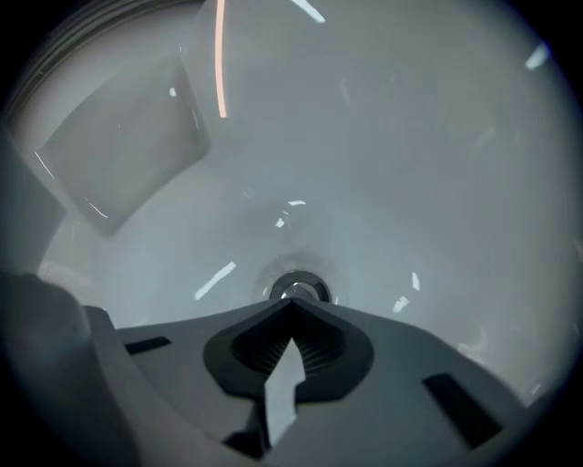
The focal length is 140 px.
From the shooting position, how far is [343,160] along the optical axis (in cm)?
34.1

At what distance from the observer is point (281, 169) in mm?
343

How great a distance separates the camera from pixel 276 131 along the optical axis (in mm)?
347

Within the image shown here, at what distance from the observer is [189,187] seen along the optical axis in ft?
1.077

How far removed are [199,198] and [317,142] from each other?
13.87 inches

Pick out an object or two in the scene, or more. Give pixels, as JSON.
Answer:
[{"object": "glossy bathtub", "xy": [410, 163]}]

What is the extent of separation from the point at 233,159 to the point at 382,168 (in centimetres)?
42.3

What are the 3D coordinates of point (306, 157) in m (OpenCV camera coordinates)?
(0.040, -0.198, 0.347)

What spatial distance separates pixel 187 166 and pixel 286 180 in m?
0.329

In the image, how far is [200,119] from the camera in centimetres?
32.3

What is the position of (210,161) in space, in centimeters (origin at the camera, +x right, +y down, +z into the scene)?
(-23.6, -20.2, 34.8)

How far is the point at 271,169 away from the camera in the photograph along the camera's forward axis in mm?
343

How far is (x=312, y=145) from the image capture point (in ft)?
1.132

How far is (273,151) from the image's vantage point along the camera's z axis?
351 mm

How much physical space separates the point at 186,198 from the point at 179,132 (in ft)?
0.759
